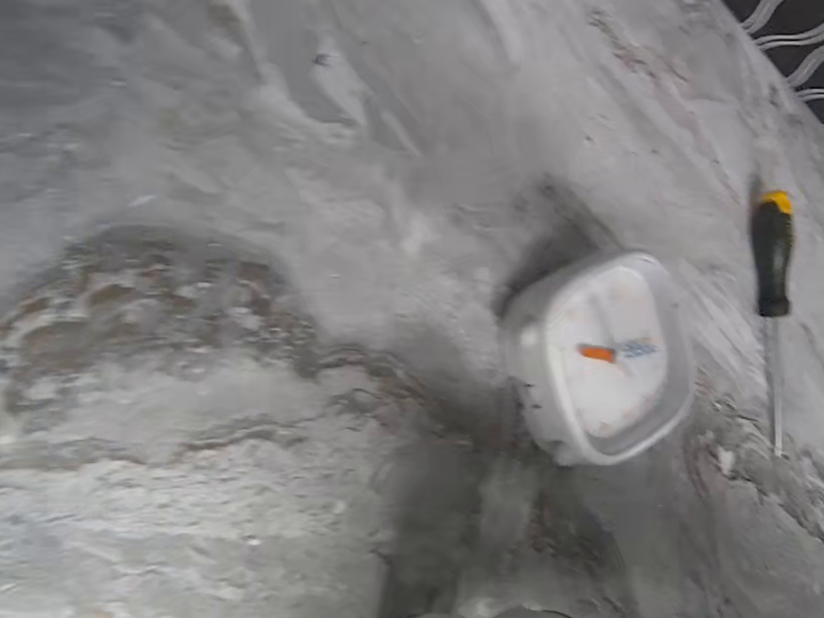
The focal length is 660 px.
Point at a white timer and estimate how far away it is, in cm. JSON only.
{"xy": [599, 360], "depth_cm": 32.8}
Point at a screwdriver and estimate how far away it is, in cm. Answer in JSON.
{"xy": [771, 228], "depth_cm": 49.7}
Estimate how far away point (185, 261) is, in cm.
23.8
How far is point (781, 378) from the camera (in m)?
0.529
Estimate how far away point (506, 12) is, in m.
0.347
